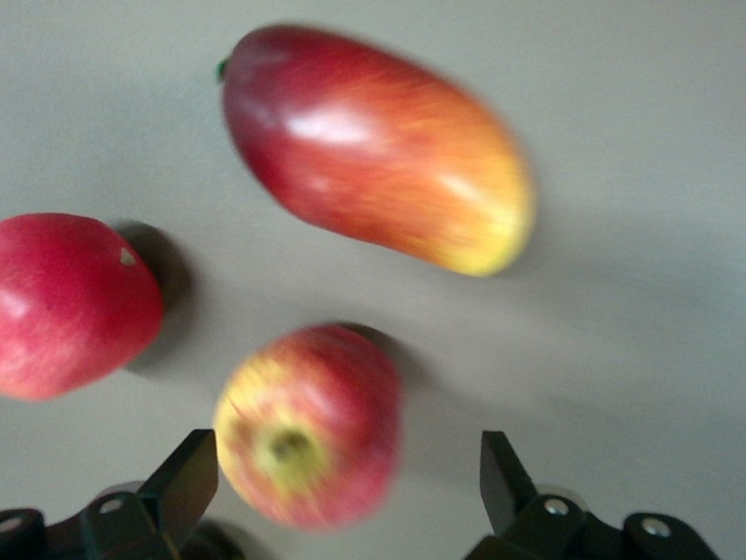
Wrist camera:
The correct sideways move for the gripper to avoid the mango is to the left.
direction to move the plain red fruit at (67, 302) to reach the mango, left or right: right
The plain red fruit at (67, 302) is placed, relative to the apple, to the left in this shot.
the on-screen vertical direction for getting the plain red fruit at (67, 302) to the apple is down
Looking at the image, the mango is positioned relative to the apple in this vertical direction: up.
